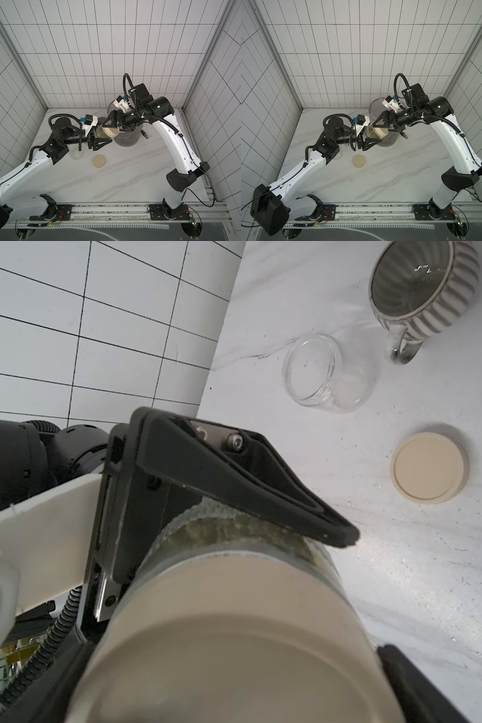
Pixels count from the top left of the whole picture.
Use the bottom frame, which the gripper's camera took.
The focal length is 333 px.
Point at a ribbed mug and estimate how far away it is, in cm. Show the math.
Location: (422, 280)
Edges: (386, 246), (452, 324)
Size in the image = √((452 - 386)² + (324 - 246)²) = 102 px
True size ≈ 10.8 cm
Distance from the camera = focal length × true size / size in the image = 333 × 10.8 / 102 = 35.3 cm
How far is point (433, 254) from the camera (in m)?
0.358
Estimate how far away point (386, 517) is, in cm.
43.9
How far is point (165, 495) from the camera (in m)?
0.143
